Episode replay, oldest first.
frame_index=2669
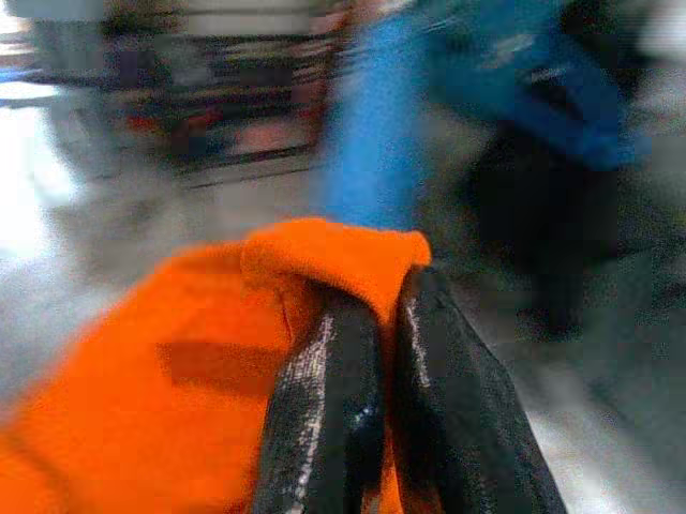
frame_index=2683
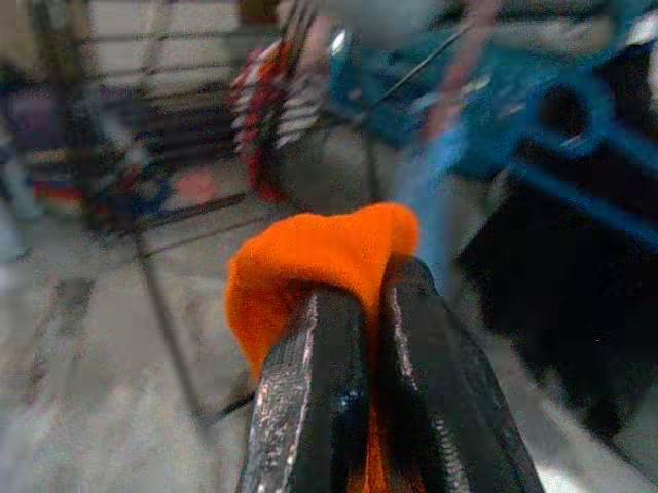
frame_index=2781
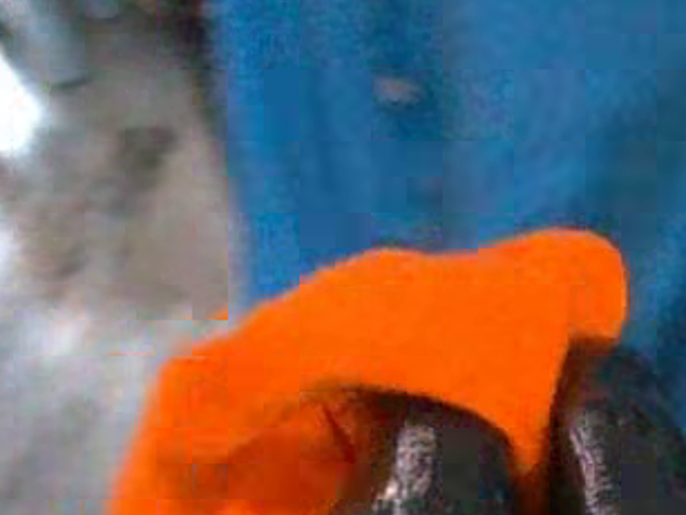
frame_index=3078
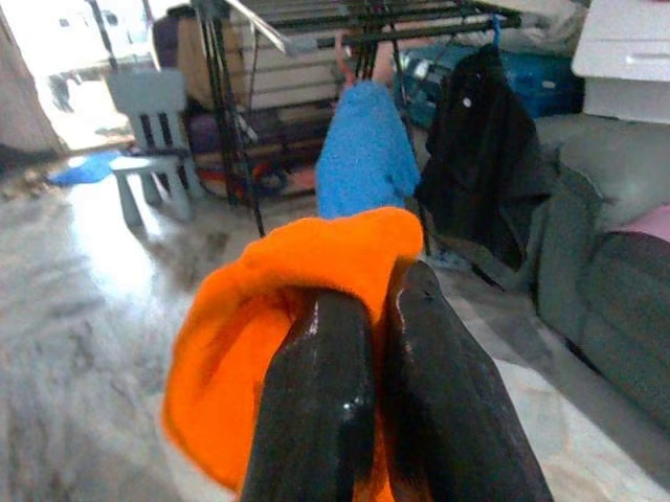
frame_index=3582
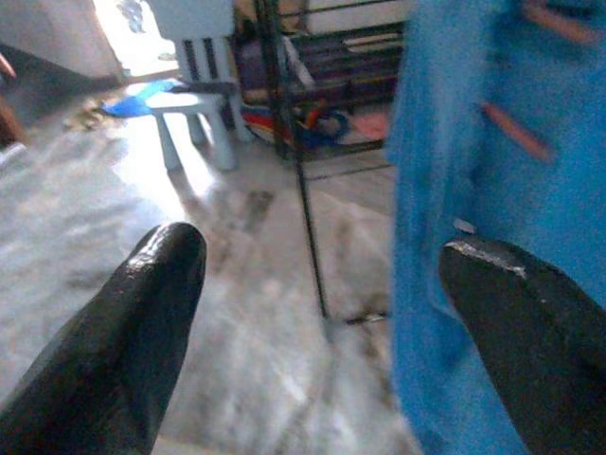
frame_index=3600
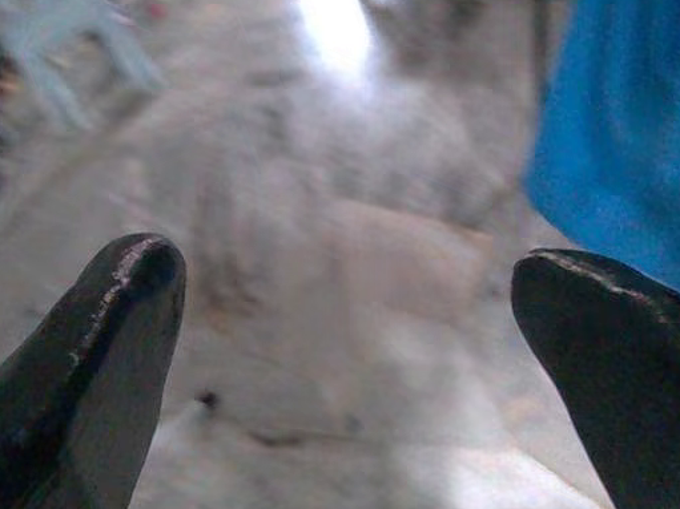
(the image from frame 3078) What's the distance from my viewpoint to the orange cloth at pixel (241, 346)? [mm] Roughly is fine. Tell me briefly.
Somewhere near 91 millimeters.
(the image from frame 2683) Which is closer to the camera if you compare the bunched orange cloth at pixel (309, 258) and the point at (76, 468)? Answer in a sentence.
The bunched orange cloth at pixel (309, 258) is closer to the camera.
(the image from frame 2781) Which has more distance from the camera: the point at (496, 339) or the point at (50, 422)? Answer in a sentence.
The more distant is the point at (50, 422).
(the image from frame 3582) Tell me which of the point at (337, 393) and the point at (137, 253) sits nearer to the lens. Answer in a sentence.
The point at (137, 253) is nearer.
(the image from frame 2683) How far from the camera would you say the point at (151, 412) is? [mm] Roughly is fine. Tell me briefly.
885 millimeters from the camera.
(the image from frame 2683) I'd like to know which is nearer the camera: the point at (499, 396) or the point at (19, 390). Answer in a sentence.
The point at (499, 396) is closer to the camera.
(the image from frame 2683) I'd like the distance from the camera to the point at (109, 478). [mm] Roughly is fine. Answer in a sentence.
I'd estimate 784 millimeters.
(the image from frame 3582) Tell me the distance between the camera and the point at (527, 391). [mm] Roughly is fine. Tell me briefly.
Approximately 69 millimeters.
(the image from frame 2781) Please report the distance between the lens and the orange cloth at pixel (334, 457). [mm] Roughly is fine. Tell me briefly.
Looks like 87 millimeters.
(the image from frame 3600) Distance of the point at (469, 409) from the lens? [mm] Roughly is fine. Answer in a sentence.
The point at (469, 409) sits about 802 millimeters away.
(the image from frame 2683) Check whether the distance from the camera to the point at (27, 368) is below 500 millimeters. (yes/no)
No
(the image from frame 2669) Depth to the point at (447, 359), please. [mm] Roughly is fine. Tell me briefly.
Depth: 64 millimeters.
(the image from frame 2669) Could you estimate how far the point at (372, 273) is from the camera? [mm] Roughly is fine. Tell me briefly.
Depth: 75 millimeters.
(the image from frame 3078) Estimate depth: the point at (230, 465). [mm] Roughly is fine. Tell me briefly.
95 millimeters from the camera.
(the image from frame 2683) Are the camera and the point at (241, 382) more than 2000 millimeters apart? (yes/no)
No
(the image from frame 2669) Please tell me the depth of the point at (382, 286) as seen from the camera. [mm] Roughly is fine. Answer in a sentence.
The depth is 75 millimeters.
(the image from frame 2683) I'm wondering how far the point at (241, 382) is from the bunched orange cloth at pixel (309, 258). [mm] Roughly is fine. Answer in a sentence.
I get 949 millimeters.
